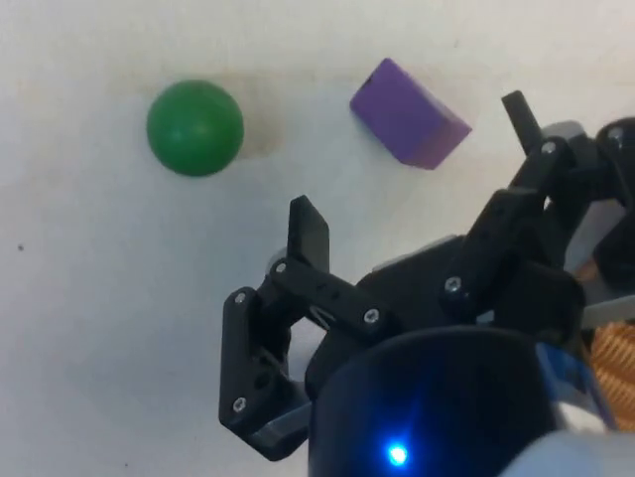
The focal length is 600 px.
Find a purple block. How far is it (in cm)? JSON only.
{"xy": [407, 118], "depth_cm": 27.7}
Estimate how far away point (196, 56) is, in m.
0.28
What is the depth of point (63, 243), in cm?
33.5
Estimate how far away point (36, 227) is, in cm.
32.9
